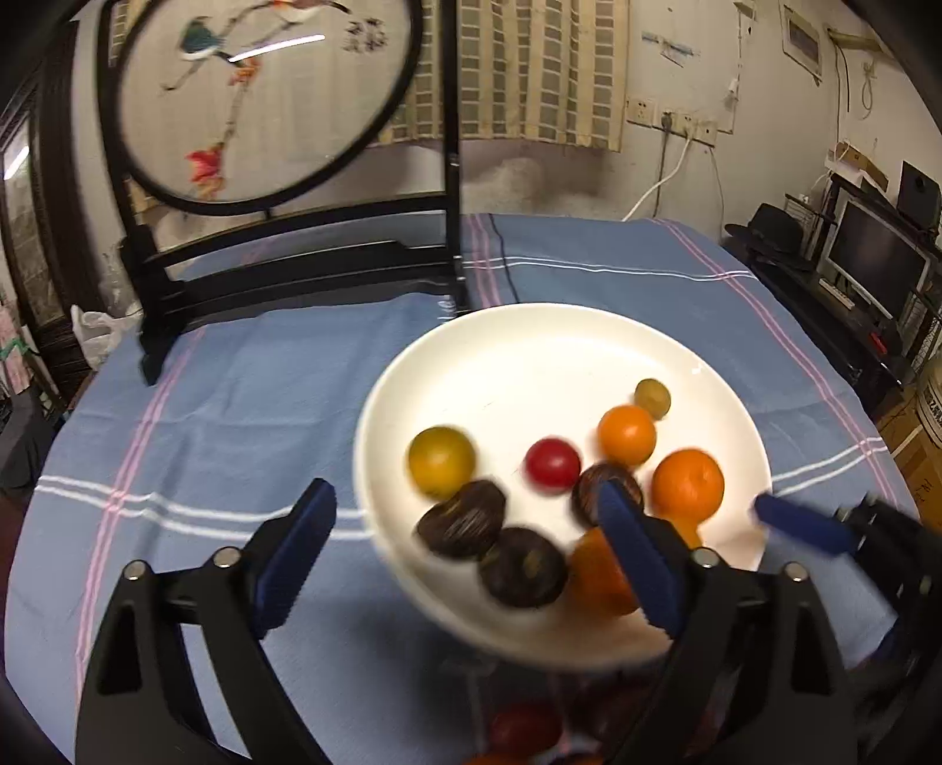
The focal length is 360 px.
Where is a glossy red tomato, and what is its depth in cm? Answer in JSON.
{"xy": [551, 463], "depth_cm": 18.0}
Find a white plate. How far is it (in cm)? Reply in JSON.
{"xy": [515, 375], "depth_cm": 26.1}
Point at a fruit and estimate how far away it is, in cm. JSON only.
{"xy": [626, 428], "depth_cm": 18.8}
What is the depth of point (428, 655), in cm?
13.5
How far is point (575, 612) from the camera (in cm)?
14.3
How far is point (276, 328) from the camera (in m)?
0.317
